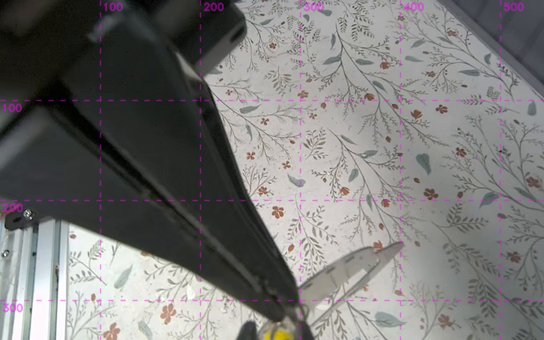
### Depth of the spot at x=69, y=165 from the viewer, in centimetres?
6.8

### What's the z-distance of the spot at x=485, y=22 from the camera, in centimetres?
58.4

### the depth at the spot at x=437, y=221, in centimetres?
39.7

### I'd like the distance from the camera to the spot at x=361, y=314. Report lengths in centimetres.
35.5

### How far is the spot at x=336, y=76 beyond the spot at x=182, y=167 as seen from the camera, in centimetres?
46.1

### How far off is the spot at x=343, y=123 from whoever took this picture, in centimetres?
48.4

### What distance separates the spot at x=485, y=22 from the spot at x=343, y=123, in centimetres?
36.5

